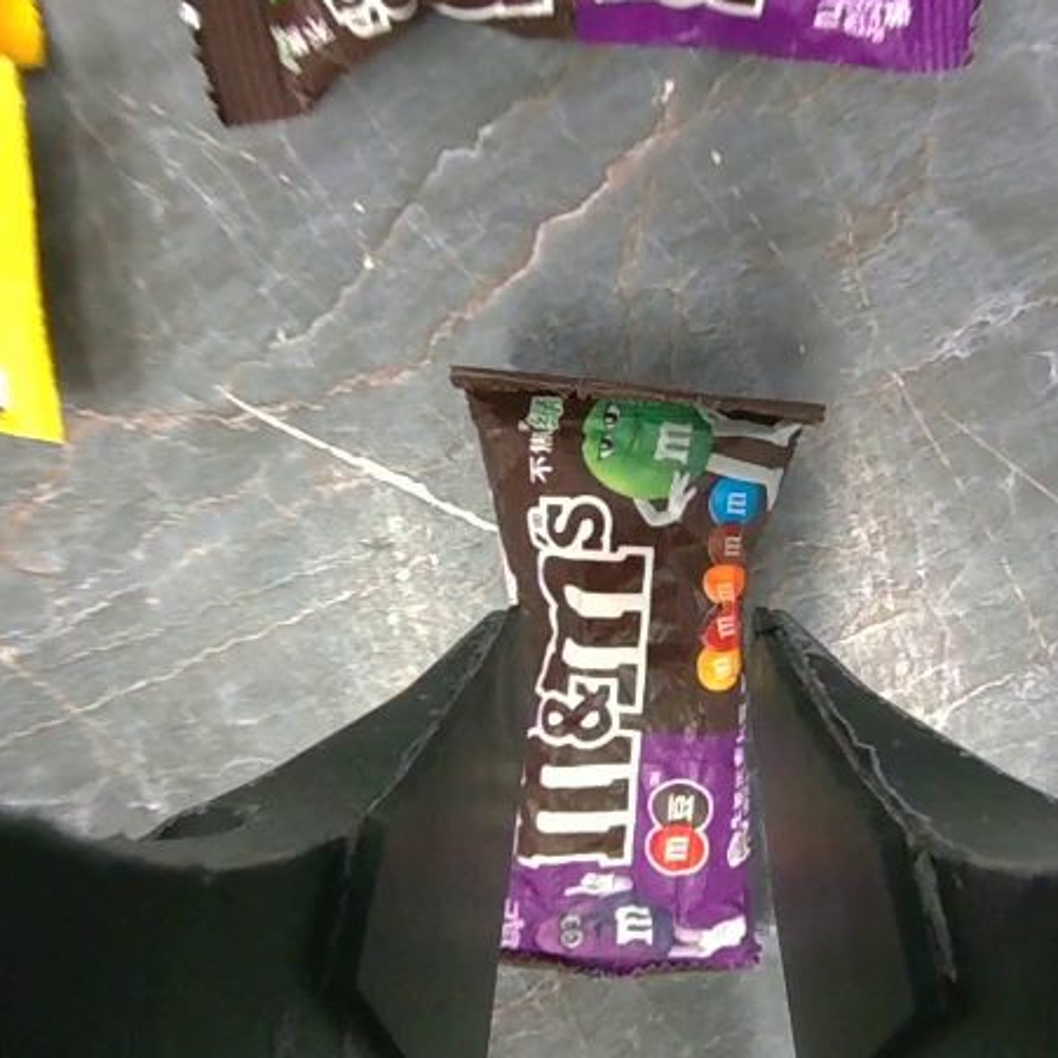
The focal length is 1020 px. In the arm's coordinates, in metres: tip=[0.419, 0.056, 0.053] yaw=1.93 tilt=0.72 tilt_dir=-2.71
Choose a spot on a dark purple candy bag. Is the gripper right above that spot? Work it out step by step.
Dark purple candy bag: pixel (643, 491)
Going straight down, the gripper lands at: (647, 592)
Offset right in the image ≈ -0.001 m
Offset up in the image ≈ 0.017 m
Image right, in the arm's axes = (cos(yaw), sin(yaw)) = (cos(1.93), sin(1.93)) = (-0.352, 0.936)
Image up, in the arm's axes = (-sin(yaw), cos(yaw)) = (-0.936, -0.352)
Move = offset right × image right + offset up × image up = -0.001 × (-0.352, 0.936) + 0.017 × (-0.936, -0.352) = (-0.016, -0.007) m
New position = tip + move = (0.419, 0.056) + (-0.016, -0.007) = (0.403, 0.049) m
Length of the move = √((-0.016)² + (-0.007)²) = 0.017 m
Lined up (within 0.02 m)? 0.017 < 0.02, so yes
